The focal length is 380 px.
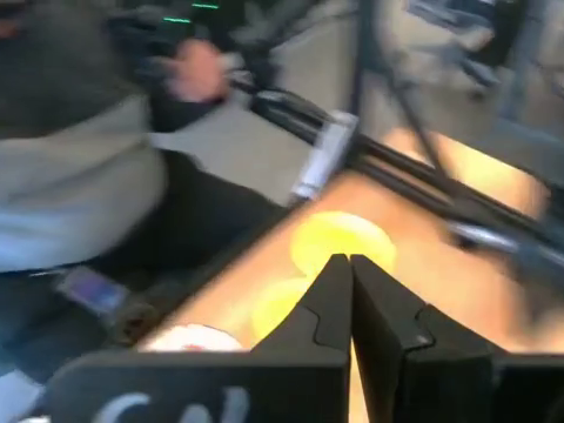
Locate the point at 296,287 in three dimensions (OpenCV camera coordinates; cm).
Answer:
(2.2, 10.6, 53.7)

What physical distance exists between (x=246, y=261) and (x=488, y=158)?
0.491 metres

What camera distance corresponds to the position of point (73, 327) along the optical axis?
0.511 metres

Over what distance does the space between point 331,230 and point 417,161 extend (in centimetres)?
23.2

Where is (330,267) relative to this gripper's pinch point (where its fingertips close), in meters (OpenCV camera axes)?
(-0.005, -0.004, -0.017)

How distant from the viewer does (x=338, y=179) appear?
690 mm

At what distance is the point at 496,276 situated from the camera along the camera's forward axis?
0.541 metres

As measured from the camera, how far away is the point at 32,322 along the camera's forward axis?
516mm

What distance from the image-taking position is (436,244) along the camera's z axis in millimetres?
584

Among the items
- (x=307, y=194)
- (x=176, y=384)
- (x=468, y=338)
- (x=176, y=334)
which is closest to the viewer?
(x=176, y=384)

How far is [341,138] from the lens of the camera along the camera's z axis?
645 millimetres

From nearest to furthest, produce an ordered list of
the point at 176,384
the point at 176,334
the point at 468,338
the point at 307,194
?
the point at 176,384
the point at 468,338
the point at 176,334
the point at 307,194

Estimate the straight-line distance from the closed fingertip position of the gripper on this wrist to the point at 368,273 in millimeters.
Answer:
21

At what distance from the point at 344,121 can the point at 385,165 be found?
0.380 ft

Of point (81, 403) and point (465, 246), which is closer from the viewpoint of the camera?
point (81, 403)

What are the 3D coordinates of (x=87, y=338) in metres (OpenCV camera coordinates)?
(-0.246, 0.162, 0.498)

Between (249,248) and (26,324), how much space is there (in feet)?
1.005

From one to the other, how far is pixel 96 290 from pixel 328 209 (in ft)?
1.181

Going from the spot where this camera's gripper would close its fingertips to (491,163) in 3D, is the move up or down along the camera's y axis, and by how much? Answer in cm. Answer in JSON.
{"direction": "up", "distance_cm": 10.6}

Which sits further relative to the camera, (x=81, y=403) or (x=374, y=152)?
(x=374, y=152)

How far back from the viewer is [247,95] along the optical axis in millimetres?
806

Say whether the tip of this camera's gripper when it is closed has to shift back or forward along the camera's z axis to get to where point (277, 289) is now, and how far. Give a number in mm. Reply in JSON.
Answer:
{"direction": "forward", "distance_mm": 429}

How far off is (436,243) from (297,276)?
226 millimetres

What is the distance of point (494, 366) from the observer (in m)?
0.035

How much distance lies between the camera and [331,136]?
2.119 feet

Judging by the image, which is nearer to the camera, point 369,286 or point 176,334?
point 369,286

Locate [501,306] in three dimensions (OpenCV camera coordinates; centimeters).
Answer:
(30.4, 13.1, 50.9)
